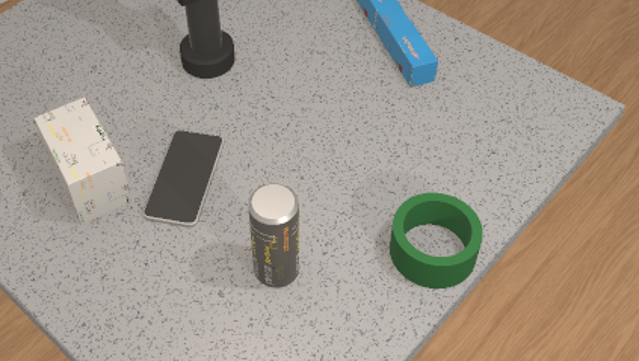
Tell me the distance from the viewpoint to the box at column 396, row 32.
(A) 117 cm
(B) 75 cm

A

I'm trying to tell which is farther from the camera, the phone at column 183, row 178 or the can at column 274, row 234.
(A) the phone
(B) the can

A

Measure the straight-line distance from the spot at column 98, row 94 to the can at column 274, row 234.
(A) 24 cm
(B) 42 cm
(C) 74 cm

B

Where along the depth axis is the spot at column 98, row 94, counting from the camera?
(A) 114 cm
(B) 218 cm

A

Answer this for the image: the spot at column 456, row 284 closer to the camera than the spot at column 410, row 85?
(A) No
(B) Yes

B

